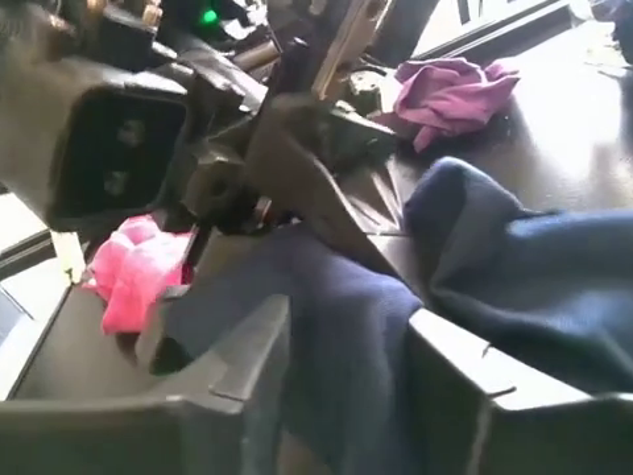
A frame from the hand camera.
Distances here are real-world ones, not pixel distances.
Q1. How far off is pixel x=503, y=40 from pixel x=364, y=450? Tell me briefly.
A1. Approximately 583 millimeters.

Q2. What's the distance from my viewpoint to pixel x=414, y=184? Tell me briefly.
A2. Looks like 364 millimeters.

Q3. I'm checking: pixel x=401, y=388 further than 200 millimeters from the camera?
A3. No

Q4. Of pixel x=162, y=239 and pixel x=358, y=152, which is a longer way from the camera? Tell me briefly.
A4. I think pixel x=162, y=239.

